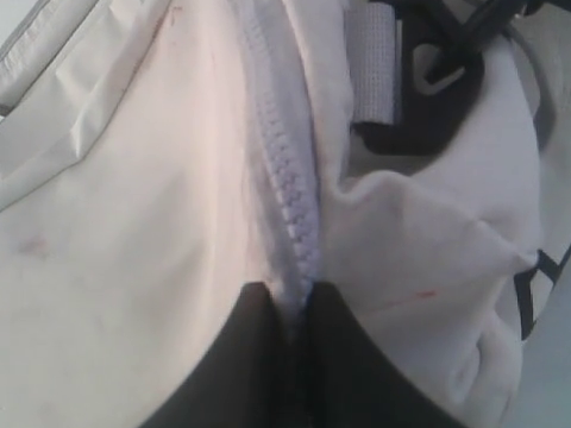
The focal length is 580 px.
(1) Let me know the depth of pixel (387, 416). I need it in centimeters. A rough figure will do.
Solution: The camera is 7 cm from pixel (387, 416).
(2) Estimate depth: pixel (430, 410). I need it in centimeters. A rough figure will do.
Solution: Estimated at 7 cm.
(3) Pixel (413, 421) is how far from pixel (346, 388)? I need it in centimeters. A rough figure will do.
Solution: About 1 cm, straight-line.
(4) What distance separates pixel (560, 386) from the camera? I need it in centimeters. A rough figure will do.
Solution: It's roughly 24 cm from the lens.
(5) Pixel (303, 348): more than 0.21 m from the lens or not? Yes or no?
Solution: no
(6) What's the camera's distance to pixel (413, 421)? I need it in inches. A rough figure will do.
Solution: 3 in from the camera.
